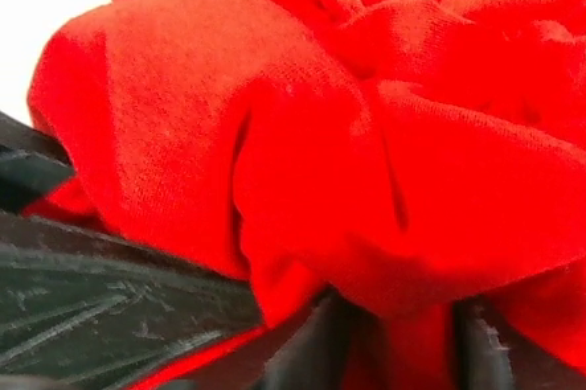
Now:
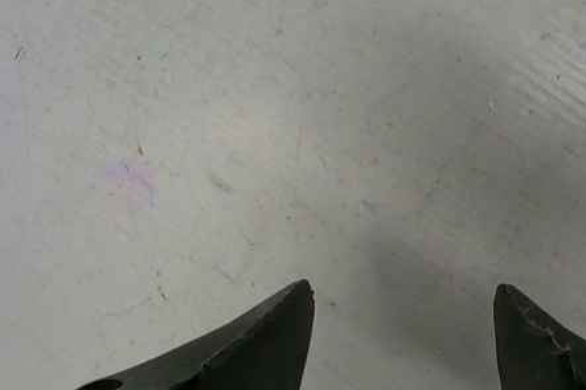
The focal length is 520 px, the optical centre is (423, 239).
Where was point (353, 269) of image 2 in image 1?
out of view
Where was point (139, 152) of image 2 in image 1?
out of view
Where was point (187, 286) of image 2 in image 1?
out of view
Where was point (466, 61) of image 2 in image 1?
out of view
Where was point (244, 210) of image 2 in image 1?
out of view
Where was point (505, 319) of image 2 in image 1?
on the gripper
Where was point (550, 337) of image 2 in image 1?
on the gripper
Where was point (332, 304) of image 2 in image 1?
out of view
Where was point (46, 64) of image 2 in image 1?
out of view
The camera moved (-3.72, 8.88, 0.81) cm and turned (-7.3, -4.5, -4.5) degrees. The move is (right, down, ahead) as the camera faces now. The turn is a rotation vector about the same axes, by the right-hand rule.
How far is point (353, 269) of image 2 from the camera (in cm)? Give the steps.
Match in image 1: out of view, so can't triangulate
Depth by eye ≈ 18.5 cm
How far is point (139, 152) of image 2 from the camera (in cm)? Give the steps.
Match in image 1: out of view, so can't triangulate
Depth by eye ≈ 20.0 cm
